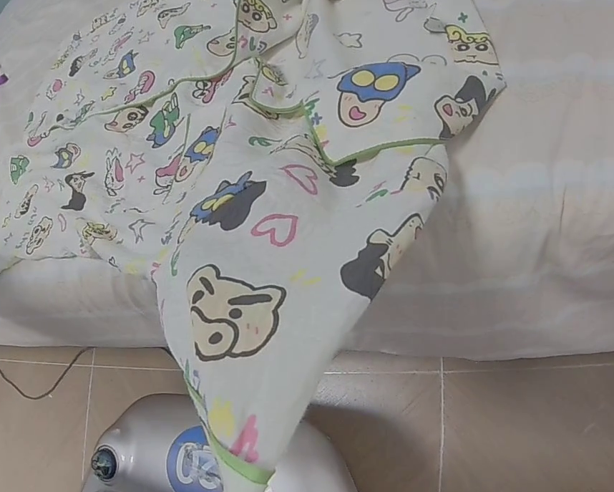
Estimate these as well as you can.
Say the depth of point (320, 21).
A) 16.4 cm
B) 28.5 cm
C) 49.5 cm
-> B
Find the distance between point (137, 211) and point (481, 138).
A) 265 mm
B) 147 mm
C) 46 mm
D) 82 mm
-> A
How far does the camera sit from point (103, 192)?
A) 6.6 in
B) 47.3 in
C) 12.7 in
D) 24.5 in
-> C
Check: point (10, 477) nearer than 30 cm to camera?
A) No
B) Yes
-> A
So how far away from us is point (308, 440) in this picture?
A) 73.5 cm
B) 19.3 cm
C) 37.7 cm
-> C
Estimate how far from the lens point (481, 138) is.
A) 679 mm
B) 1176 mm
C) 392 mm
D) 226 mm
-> D
